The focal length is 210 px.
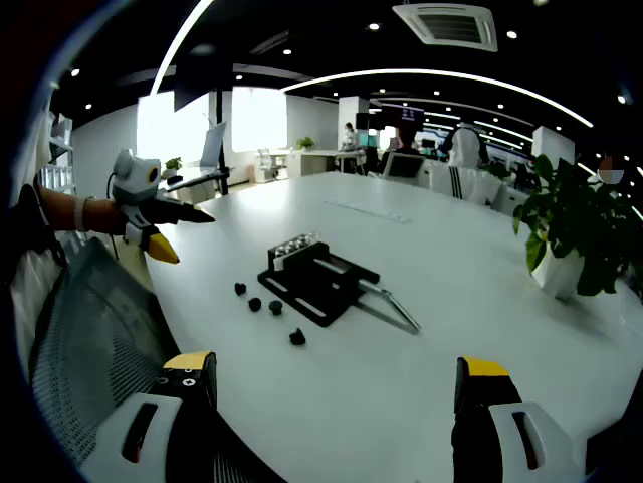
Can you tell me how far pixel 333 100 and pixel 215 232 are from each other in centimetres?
685.3

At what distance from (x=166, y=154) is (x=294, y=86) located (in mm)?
3465

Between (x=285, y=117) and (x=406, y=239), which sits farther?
(x=285, y=117)

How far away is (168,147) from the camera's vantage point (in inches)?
108.39

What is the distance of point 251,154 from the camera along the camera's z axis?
4450 mm

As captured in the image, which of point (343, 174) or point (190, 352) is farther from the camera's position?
point (343, 174)

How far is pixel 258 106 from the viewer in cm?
397.0

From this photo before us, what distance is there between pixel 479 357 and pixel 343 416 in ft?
0.597

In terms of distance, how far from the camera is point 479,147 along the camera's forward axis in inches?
72.04

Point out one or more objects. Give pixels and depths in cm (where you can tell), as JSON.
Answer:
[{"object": "grey mesh chair", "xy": [90, 341]}, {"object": "vise", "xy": [316, 281], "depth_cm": 31.0}]

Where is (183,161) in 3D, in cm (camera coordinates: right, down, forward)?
(-284.2, -184.2, 306.9)

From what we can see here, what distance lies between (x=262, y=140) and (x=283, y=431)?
5544mm

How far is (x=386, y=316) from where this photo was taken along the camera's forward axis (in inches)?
10.71

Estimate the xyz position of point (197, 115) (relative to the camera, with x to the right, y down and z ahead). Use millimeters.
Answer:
(-2655, -2819, 2902)

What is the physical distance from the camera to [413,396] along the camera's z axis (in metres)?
0.171

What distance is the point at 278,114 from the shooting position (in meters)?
4.458

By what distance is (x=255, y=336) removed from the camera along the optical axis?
0.776 feet

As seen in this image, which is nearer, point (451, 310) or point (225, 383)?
point (225, 383)
